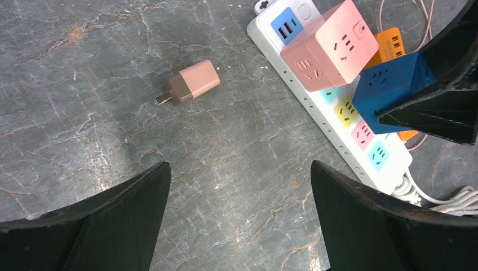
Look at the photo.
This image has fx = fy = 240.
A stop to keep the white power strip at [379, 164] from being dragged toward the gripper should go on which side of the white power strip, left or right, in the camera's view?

Left

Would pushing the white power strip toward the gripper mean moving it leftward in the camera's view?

Yes

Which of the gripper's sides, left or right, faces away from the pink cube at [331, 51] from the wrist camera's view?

Left

